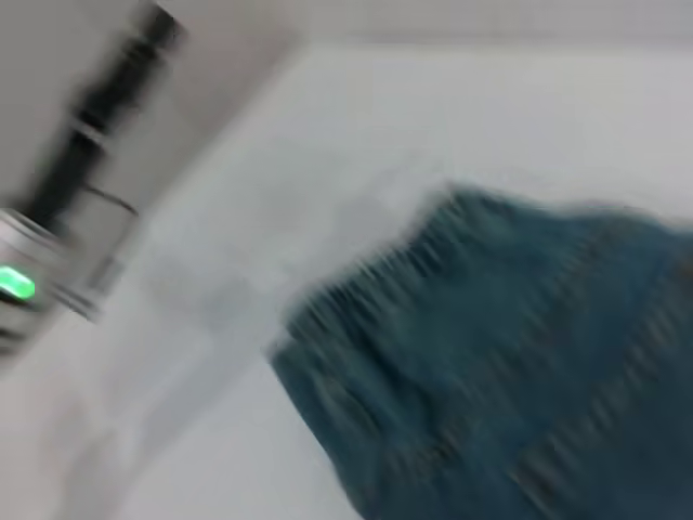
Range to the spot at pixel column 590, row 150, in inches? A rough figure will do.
~16 inches
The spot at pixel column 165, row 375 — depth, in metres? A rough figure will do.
~0.53 metres
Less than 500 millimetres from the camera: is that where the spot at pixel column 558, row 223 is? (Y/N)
Y
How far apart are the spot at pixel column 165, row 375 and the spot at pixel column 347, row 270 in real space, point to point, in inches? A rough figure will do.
~7 inches
